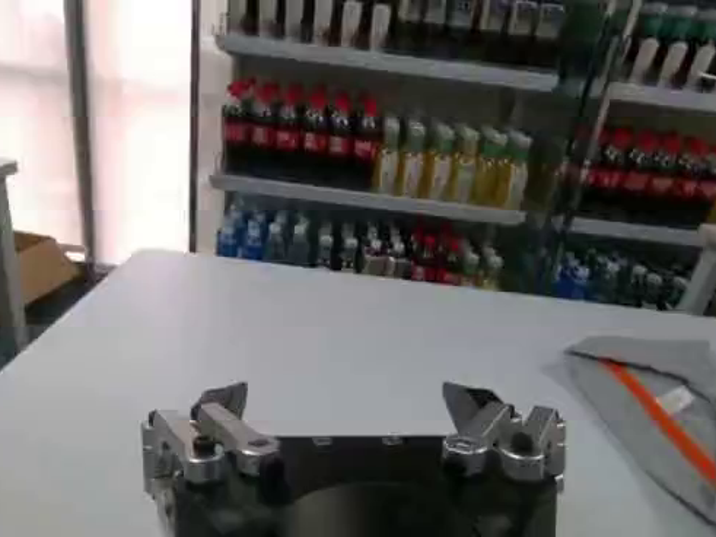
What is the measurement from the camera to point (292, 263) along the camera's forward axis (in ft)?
4.658

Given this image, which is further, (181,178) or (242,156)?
(181,178)

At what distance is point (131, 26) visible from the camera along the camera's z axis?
1.732 m

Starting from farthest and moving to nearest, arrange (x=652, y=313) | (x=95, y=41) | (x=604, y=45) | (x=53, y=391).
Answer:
(x=95, y=41) → (x=604, y=45) → (x=652, y=313) → (x=53, y=391)

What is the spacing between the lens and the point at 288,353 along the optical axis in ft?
1.465

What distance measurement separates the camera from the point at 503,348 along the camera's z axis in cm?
52.3

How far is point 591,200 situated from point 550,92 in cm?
32.9

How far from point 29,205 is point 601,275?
7.229 feet

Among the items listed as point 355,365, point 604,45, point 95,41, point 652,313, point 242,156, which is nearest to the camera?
point 355,365

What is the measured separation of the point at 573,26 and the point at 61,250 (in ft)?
6.259

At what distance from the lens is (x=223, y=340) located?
1.476 ft

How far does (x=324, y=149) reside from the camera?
1.312m

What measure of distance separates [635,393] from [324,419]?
306mm

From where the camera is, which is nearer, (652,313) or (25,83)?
(652,313)

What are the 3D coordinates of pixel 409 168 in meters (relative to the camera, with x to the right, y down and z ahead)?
(0.137, -0.275, 1.345)

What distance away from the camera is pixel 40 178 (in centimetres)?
192.3

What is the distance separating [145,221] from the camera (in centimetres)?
199.8

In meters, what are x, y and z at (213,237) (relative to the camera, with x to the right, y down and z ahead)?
(-0.460, -0.099, 1.496)

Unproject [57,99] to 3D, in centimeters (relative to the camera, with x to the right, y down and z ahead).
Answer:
(-119.4, -67.0, 181.7)

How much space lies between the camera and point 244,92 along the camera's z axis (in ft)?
4.322

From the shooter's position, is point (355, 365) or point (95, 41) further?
point (95, 41)

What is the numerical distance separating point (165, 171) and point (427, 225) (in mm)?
1115

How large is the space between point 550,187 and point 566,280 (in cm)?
33.7
